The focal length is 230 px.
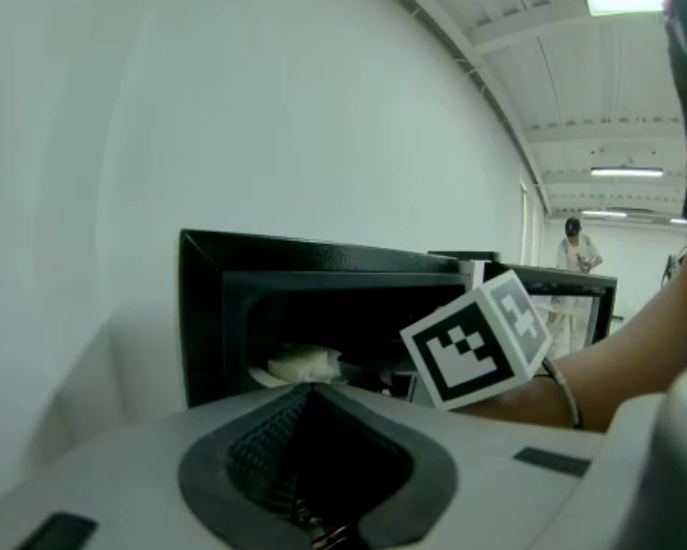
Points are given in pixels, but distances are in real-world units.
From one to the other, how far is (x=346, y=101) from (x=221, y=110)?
18.47 inches

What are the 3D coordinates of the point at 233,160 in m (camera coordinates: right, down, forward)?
(-0.276, -0.298, 0.513)

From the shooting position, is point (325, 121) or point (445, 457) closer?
point (445, 457)

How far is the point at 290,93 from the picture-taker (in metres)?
0.59

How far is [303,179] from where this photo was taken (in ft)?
2.15

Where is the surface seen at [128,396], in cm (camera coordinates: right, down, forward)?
(-52.3, 31.2, 38.6)

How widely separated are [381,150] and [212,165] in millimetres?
657

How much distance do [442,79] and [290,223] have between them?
1.53 meters

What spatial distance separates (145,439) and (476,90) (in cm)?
267.9

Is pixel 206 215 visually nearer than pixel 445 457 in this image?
No

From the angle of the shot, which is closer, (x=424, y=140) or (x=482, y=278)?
(x=482, y=278)

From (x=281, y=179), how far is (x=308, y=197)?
102mm

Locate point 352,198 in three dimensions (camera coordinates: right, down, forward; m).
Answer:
(0.035, -0.269, 0.790)

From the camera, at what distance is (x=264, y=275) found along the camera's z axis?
123mm

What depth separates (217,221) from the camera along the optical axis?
50.7cm

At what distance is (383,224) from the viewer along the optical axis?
908 mm

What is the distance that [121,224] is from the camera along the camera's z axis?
359 millimetres

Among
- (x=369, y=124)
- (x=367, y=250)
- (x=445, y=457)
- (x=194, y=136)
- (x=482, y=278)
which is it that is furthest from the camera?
(x=369, y=124)

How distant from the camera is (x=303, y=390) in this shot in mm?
96

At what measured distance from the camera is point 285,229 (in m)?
0.64

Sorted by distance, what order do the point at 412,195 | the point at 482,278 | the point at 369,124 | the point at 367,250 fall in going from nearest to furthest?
the point at 367,250 < the point at 482,278 < the point at 369,124 < the point at 412,195

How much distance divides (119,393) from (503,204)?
2.98 metres

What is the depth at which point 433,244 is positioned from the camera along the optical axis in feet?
3.89
